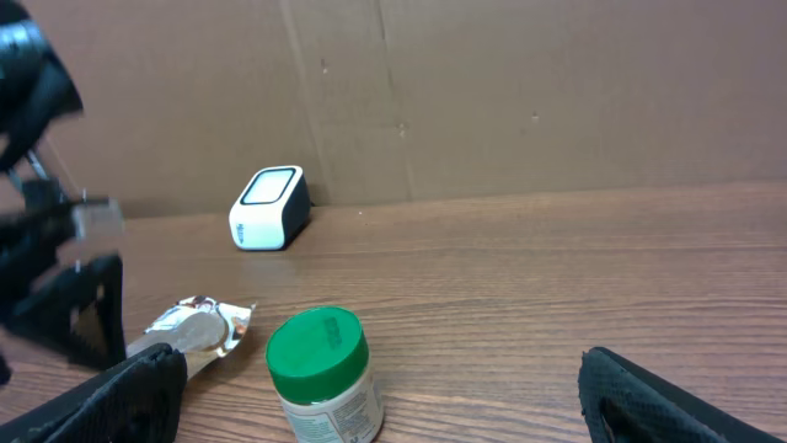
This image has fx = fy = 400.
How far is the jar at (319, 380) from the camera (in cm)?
25.0
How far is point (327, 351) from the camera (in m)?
0.253
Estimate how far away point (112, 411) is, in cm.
6.8
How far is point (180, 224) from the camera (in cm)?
75.5
